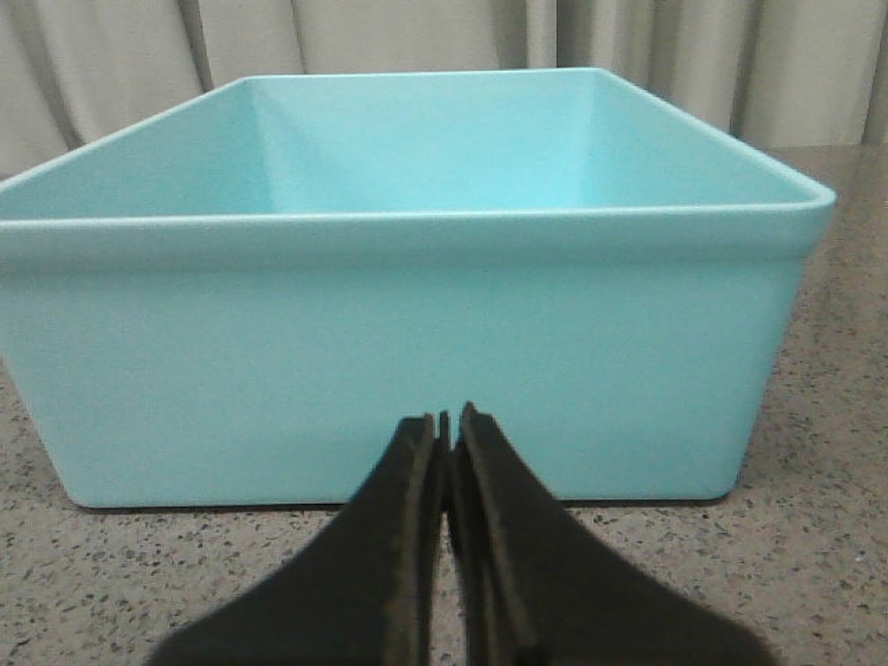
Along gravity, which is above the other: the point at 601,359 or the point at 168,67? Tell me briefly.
The point at 168,67 is higher.
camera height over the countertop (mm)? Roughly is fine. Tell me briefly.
The camera is at 156 mm.
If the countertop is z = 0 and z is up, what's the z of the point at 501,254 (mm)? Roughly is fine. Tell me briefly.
Its height is 92 mm.
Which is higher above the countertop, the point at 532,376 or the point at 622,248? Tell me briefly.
The point at 622,248 is higher.
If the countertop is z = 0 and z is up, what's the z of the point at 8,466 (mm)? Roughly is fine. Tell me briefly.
Its height is 0 mm.
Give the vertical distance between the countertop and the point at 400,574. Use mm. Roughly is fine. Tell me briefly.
Its height is 102 mm.
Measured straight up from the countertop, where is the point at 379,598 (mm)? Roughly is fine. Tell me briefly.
It's 104 mm up.
